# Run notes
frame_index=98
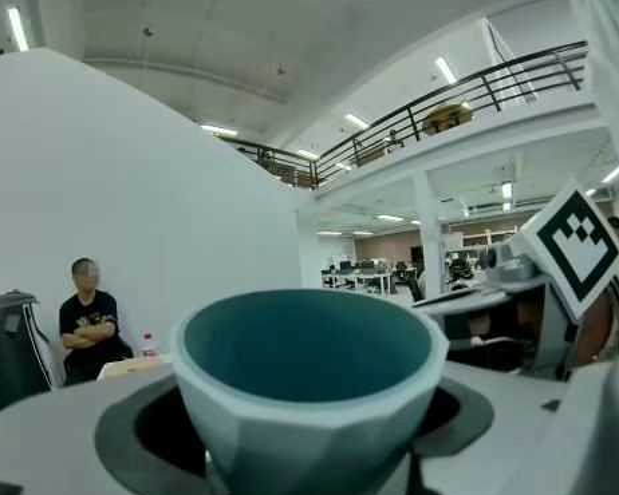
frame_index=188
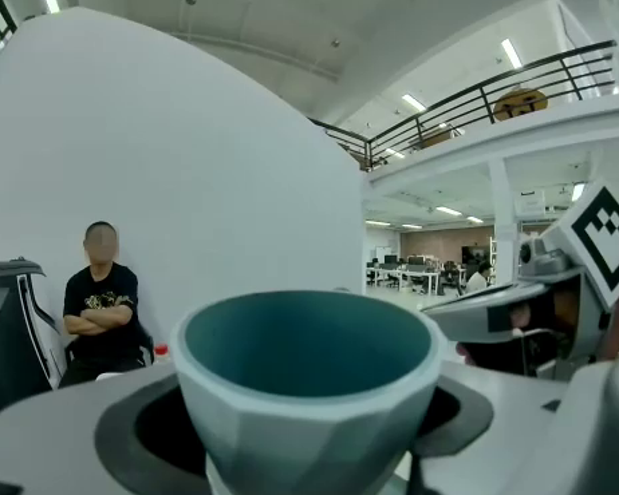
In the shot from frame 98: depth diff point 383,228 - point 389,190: 401 cm
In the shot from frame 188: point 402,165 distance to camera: 335 cm
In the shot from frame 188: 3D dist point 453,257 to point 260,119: 771 cm
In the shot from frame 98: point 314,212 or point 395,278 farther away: Point 395,278
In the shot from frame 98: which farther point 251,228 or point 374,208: Point 374,208
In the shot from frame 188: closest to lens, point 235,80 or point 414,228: Point 235,80
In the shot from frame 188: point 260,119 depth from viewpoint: 146 cm
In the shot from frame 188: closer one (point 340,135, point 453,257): Point 340,135
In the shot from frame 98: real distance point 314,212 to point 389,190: 180 cm
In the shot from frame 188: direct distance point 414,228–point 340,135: 443 cm
